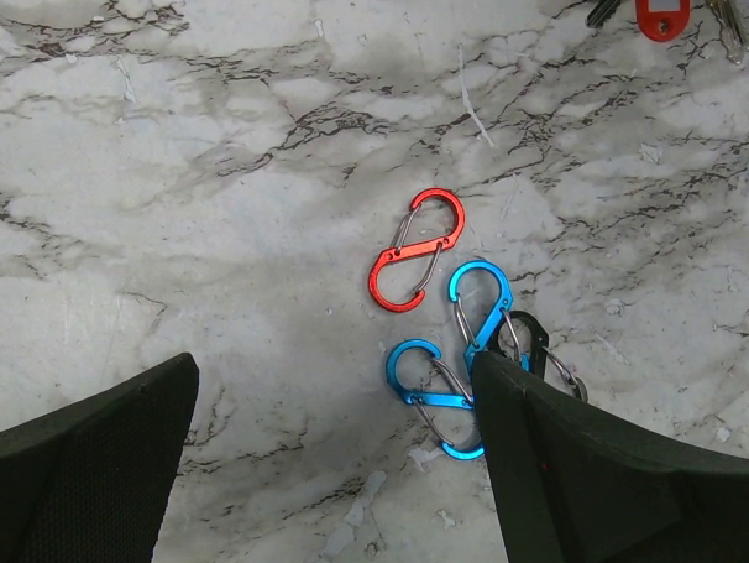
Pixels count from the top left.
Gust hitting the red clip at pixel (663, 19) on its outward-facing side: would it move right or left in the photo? left
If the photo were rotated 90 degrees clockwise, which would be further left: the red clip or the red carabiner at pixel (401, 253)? the red carabiner
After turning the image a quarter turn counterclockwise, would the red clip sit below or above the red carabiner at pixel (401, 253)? above
